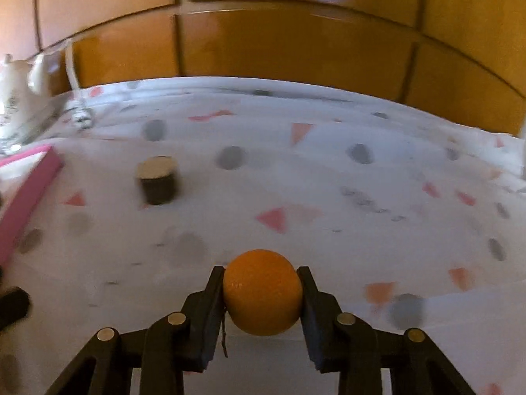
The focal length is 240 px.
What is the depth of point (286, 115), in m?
0.289
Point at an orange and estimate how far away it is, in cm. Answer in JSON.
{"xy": [262, 287], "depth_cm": 8.8}
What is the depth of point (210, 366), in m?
0.103
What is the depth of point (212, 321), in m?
0.081
